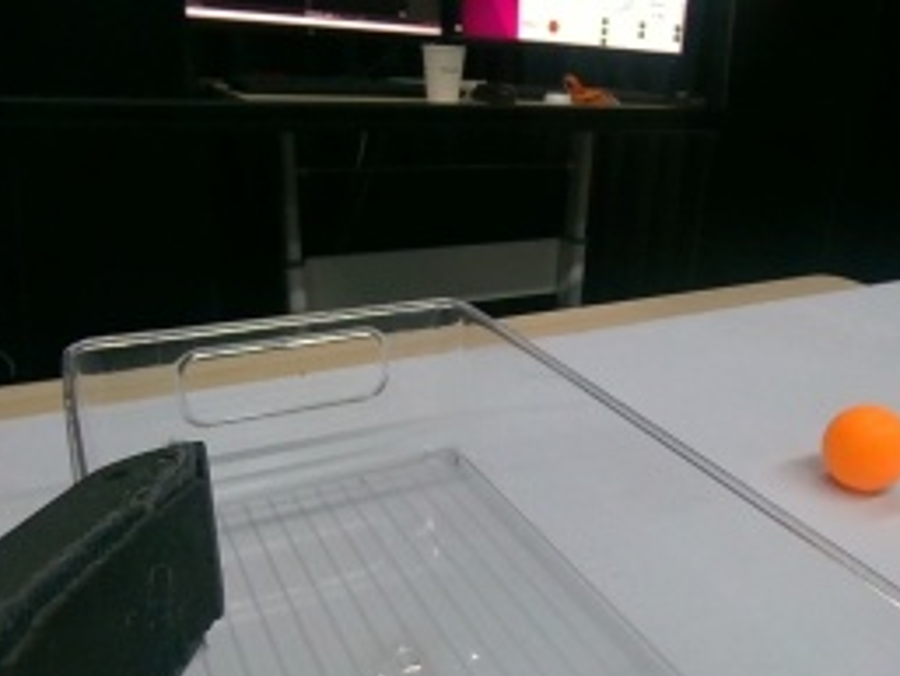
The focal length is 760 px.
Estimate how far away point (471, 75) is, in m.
1.507
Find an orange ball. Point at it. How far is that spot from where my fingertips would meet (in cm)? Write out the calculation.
Where the fingertips would meet: at (586, 471), depth ≈ 11.4 cm
Orange ball: at (870, 436), depth ≈ 34.9 cm
Forward = object depth - fingertip depth = 34.9 - 11.4 = 23.5 cm
Right of the fingertips ≈ 15.1 cm
Down from the fingertips ≈ 0.0 cm
Straight-line distance = √(forward² + right² + down²) = √(23.5² + 15.1² + 0.0²) = 27.9 cm
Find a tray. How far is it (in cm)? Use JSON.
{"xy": [544, 646], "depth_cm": 26.3}
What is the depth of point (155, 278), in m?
1.378
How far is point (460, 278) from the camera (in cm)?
204.0
